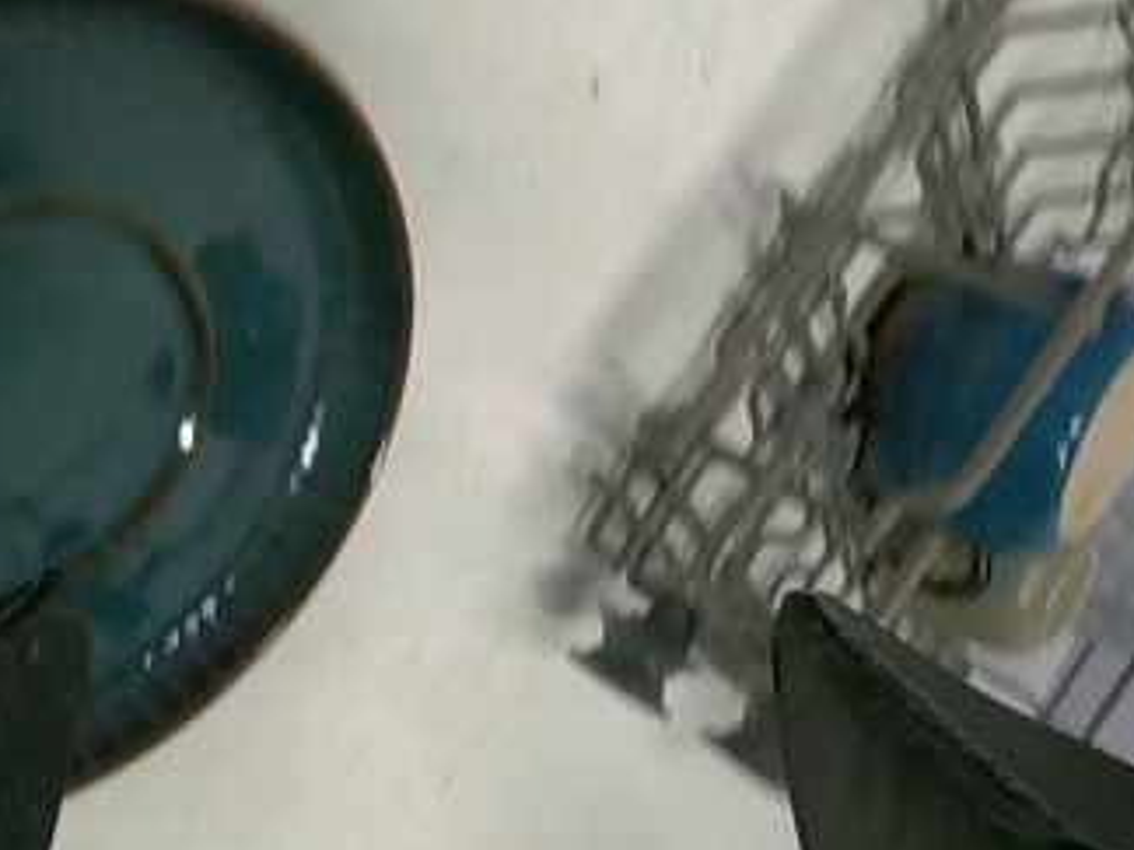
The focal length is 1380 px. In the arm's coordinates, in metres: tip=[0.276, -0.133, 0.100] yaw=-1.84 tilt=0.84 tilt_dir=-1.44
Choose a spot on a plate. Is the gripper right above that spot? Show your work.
Plate: pixel (1, 281)
Where the gripper would land: (17, 332)
Error right in the image ~ 0.000 m
Error up in the image ~ 0.009 m
Image right, in the arm's axes = (cos(yaw), sin(yaw)) = (cos(-1.84), sin(-1.84)) = (-0.266, -0.964)
Image up, in the arm's axes = (-sin(yaw), cos(yaw)) = (0.964, -0.266)
Move = error right * image right + error up * image up = 0.000 * (-0.266, -0.964) + 0.009 * (0.964, -0.266) = (0.009, -0.002) m
Target = tip + move = (0.276, -0.133) + (0.009, -0.002) = (0.285, -0.135) m
Distance to move = sqrt(0.009**2 + (-0.002)**2) = 0.009 m
Lined up (within 0.02 m)? 0.009 < 0.02, so yes
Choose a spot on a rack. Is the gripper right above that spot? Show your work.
Rack: pixel (1041, 124)
Where the gripper would land: (17, 332)
Error right in the image ~ 0.343 m
Error up in the image ~ -0.056 m, ignoring height (the point only appears above the landing spot because of the viewpoint)
Image right, in the arm's axes = (cos(yaw), sin(yaw)) = (cos(-1.84), sin(-1.84)) = (-0.266, -0.964)
Image up, in the arm's axes = (-sin(yaw), cos(yaw)) = (0.964, -0.266)
Move = error right * image right + error up * image up = 0.343 * (-0.266, -0.964) + (-0.056) * (0.964, -0.266) = (-0.145, -0.316) m
Target = tip + move = (0.276, -0.133) + (-0.145, -0.316) = (0.131, -0.449) m
Distance to move = sqrt((-0.145)**2 + (-0.316)**2) = 0.348 m
Lined up (within 0.02 m)? 0.348 >= 0.02, so no
